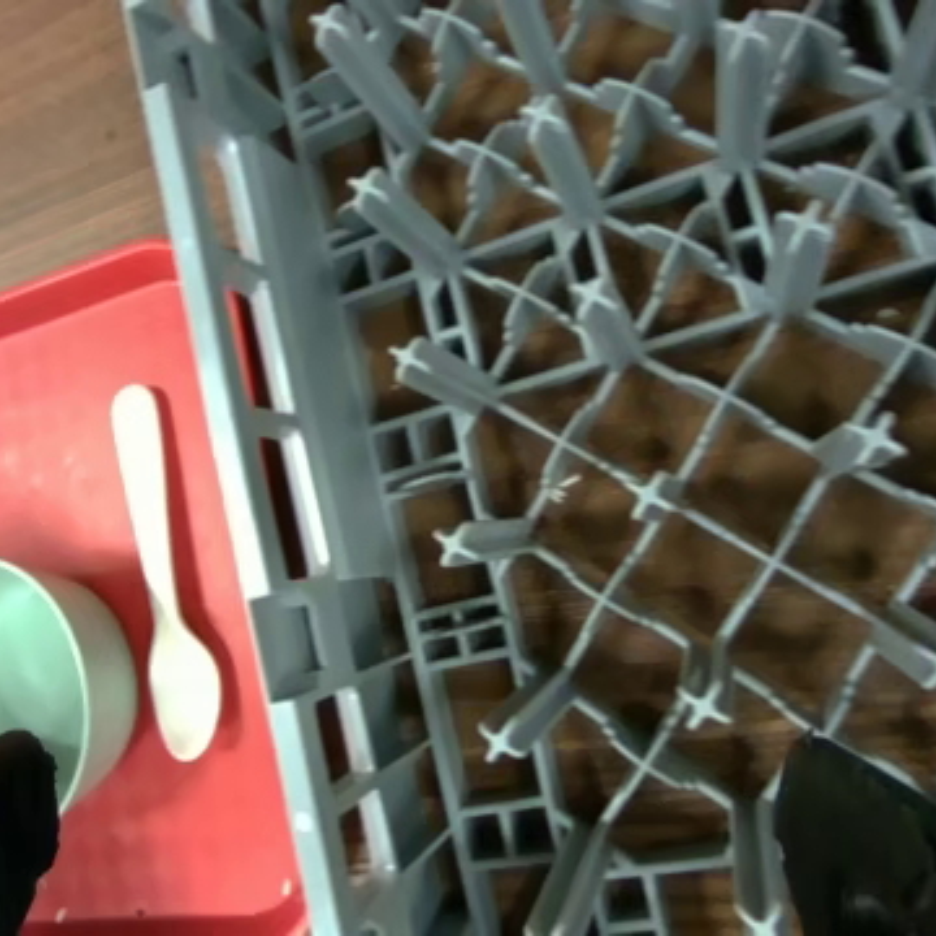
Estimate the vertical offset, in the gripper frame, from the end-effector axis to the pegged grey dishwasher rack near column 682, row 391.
down 2.7 centimetres
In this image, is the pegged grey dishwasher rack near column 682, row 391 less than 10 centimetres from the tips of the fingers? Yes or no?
no
